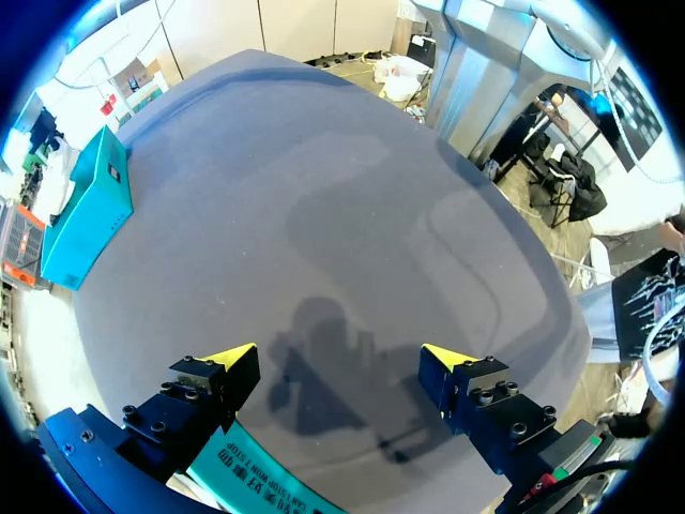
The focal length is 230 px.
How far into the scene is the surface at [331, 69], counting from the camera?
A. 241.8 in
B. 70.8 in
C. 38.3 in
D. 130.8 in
B
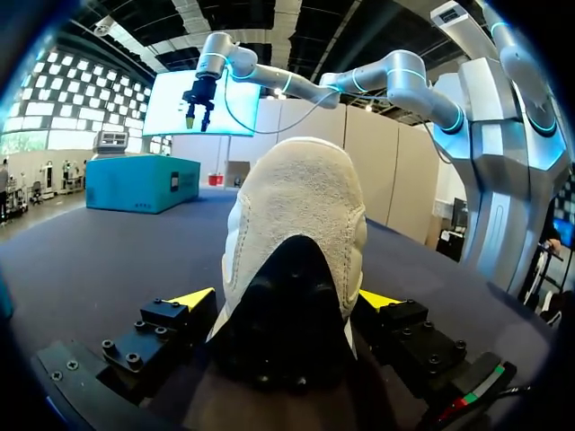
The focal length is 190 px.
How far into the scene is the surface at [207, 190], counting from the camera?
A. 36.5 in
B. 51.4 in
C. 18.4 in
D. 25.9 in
A
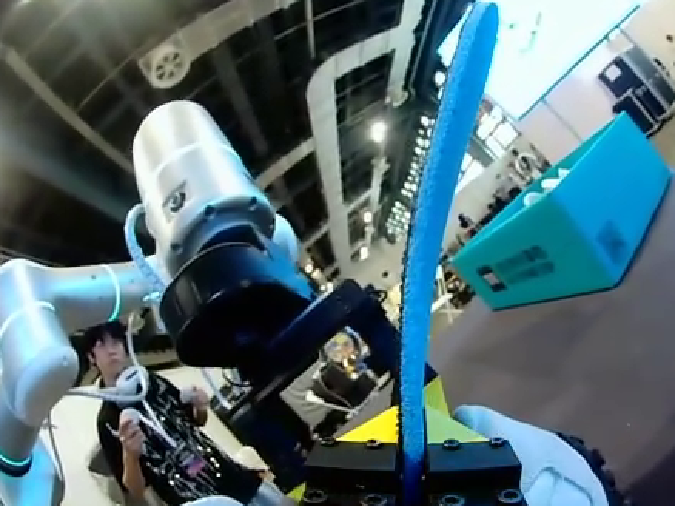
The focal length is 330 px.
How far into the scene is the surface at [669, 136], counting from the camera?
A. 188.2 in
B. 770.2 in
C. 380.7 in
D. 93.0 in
D
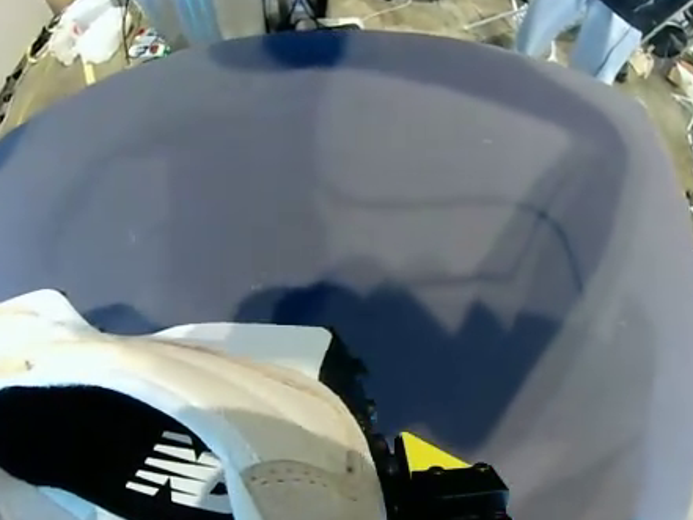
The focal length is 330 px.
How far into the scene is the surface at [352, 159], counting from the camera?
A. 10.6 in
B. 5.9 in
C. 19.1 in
A
